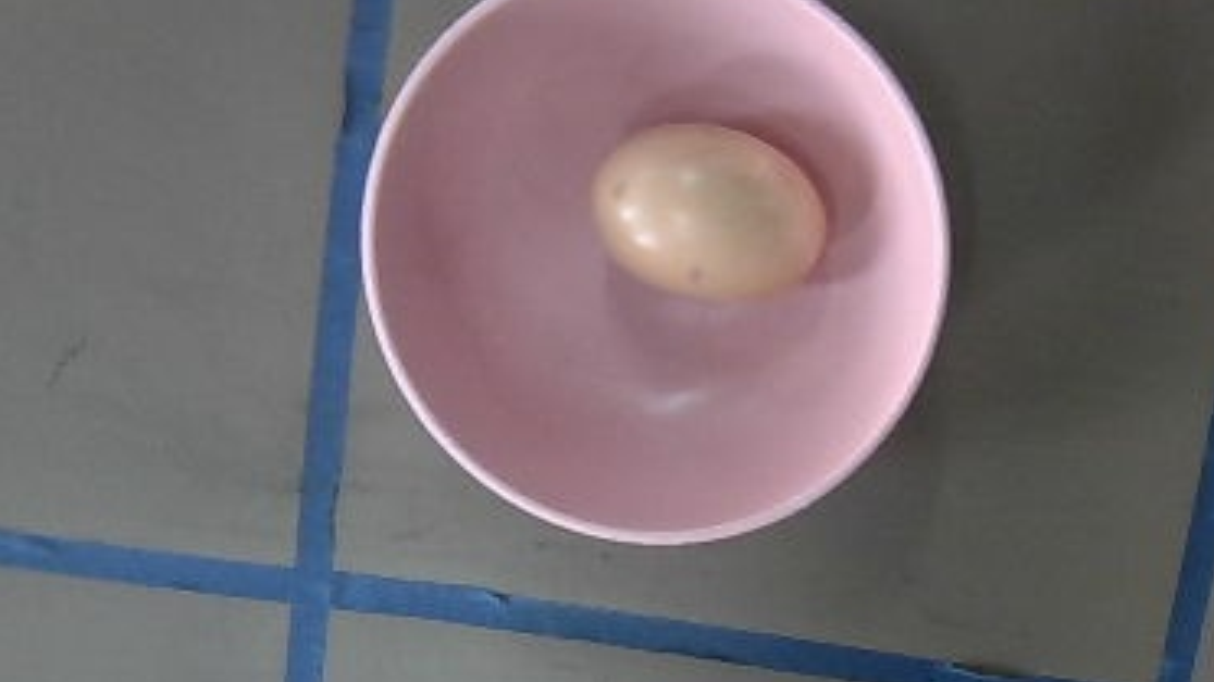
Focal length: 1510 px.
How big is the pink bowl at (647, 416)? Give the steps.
Physical span ≈ 13.5 cm
Edges: (445, 34), (867, 456)
Span in the image = √((867 - 445)² + (456 - 34)²) = 597 px
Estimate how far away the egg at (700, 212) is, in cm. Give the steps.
Physical span ≈ 5.6 cm
Edges: (595, 212), (824, 212)
Span in the image = 824 - 595 = 229 px
Depth = focal length × physical span / span in the image = 1510 × 5.6 / 229 = 36.9 cm
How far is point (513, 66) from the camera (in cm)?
35.6
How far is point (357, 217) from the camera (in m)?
0.40
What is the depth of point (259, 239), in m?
0.40
